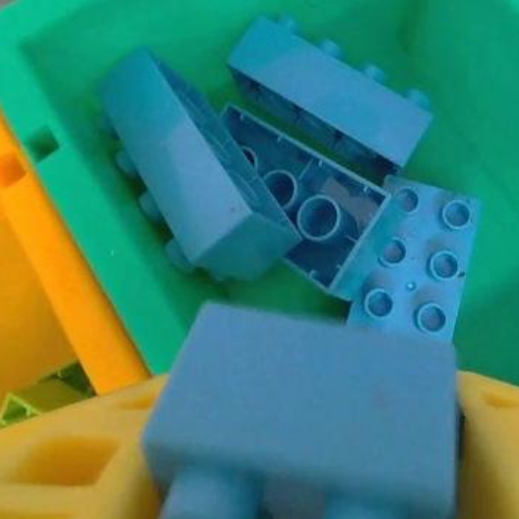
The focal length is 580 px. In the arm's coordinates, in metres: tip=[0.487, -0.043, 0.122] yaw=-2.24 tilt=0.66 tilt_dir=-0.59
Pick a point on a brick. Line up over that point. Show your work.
Brick: at (302, 400)
Where the gripper would land: (321, 398)
Gap right in the picture ≈ 0.000 m
Gap up in the picture ≈ 0.005 m
Picture right, in the arm's axes = (cos(yaw), sin(yaw)) = (cos(-2.24), sin(-2.24)) = (-0.620, -0.784)
Picture up, in the arm's axes = (-sin(yaw), cos(yaw)) = (0.784, -0.620)
Move = gap right · picture right + gap up · picture up = 0.000 · (-0.620, -0.784) + 0.005 · (0.784, -0.620) = (0.004, -0.003) m
Goal = tip + move = (0.487, -0.043) + (0.004, -0.003) = (0.491, -0.046) m
Length of the move = √(0.004² + (-0.003)²) = 0.005 m
Already lined up (within 0.02 m)? 0.005 < 0.02, so yes
